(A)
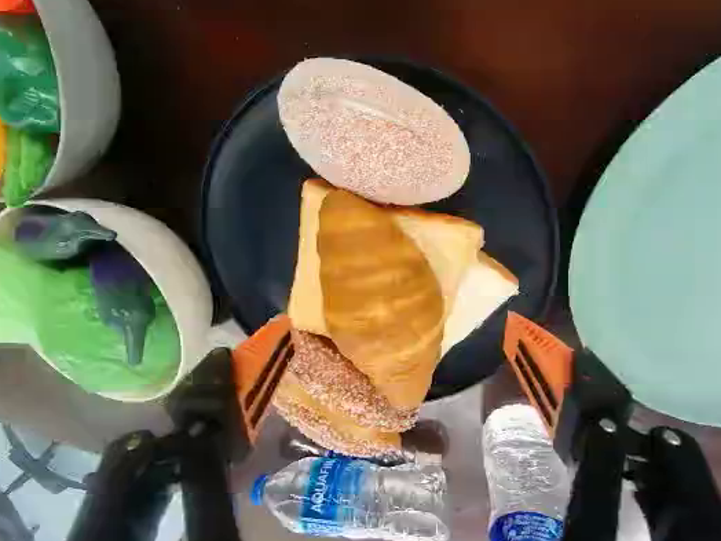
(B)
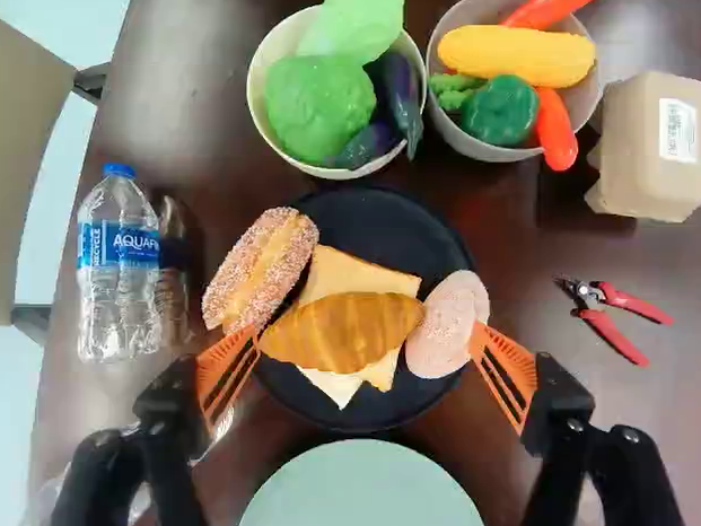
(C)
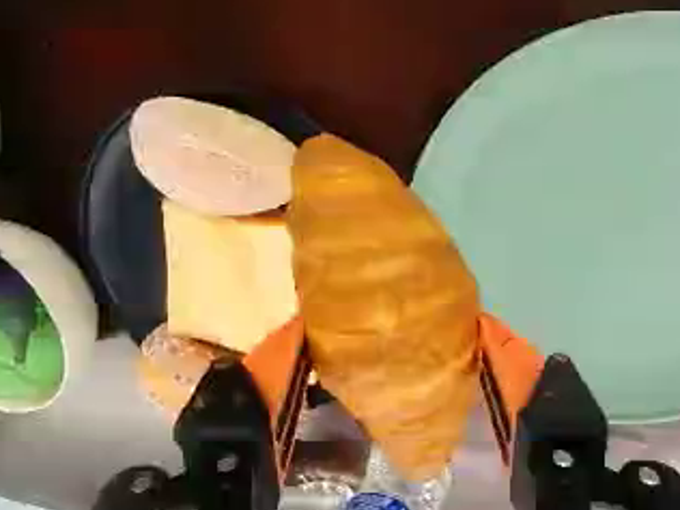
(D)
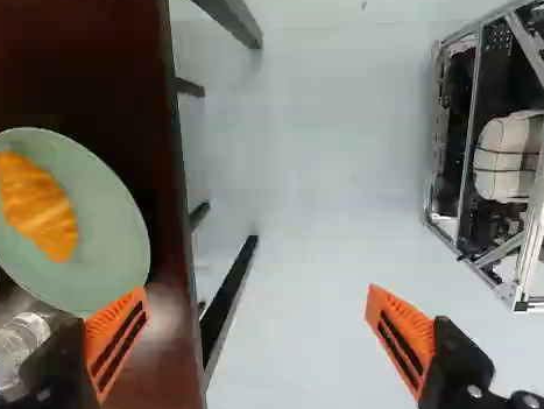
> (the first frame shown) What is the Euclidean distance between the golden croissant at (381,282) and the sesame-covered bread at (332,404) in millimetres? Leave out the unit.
108
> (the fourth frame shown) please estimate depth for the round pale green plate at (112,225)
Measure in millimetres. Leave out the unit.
336
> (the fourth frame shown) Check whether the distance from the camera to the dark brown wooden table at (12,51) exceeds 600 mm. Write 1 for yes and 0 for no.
0
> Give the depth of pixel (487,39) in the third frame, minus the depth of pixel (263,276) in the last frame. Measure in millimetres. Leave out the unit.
-852
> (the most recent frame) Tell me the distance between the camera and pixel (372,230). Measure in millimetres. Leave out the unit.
1042
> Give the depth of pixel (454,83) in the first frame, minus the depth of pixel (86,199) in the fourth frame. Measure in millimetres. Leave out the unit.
-155
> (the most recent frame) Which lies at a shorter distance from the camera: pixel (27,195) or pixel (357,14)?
pixel (27,195)
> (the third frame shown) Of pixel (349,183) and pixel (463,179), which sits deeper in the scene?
pixel (463,179)
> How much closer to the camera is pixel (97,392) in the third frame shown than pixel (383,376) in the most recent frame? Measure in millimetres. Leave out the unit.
734
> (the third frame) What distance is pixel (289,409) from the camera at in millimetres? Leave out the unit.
168
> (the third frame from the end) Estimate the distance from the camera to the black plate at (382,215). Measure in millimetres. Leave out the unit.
295
